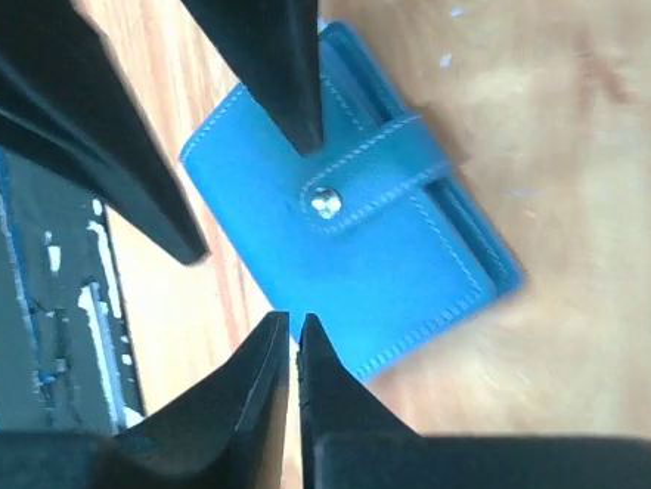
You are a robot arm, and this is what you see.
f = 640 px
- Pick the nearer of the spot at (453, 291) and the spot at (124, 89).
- In the depth comparison of the spot at (453, 291) and the spot at (124, 89), the closer one is the spot at (124, 89).
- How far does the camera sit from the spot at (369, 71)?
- In camera coordinates, the spot at (369, 71) has a depth of 20.0 cm.
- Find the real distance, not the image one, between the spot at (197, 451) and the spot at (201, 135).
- The spot at (197, 451) and the spot at (201, 135) sit about 16.5 cm from each other.
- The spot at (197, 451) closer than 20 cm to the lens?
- Yes
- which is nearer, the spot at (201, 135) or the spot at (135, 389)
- Looking at the spot at (201, 135) and the spot at (135, 389), what sits nearer the lens is the spot at (201, 135).
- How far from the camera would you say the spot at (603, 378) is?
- The estimated depth of the spot at (603, 378) from the camera is 18.9 cm.
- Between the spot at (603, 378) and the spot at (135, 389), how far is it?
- The distance from the spot at (135, 389) to the spot at (603, 378) is 20.1 cm.
